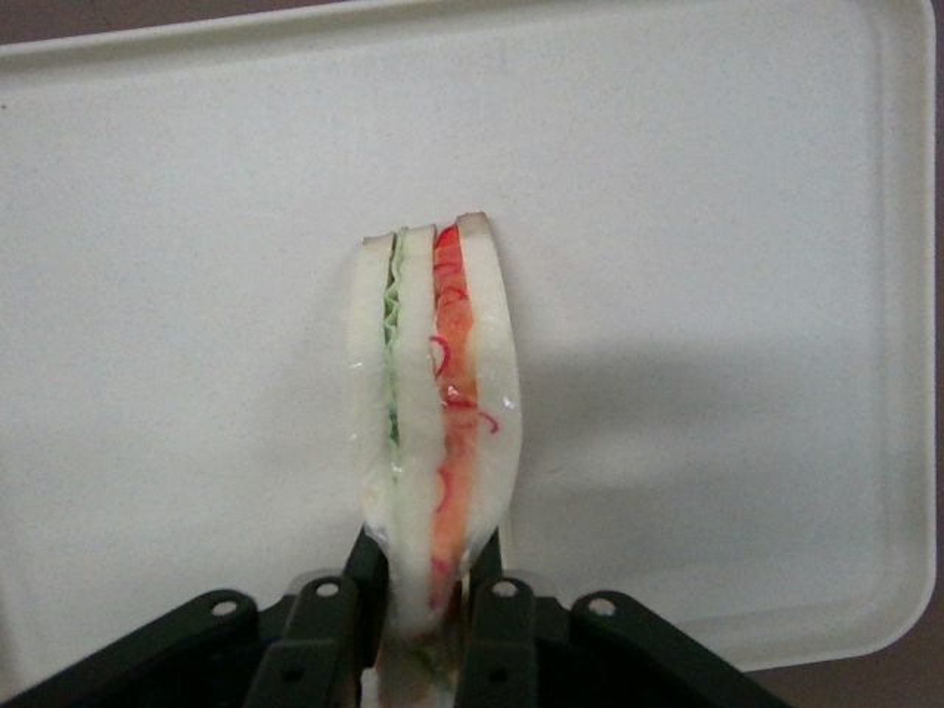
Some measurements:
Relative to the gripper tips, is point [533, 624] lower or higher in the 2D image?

Point [533, 624] is lower in the 2D image.

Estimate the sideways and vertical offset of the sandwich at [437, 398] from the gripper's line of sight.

It needs 0.002 m right and 0.044 m up.

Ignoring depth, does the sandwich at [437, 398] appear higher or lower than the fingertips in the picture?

The sandwich at [437, 398] is higher in the picture.

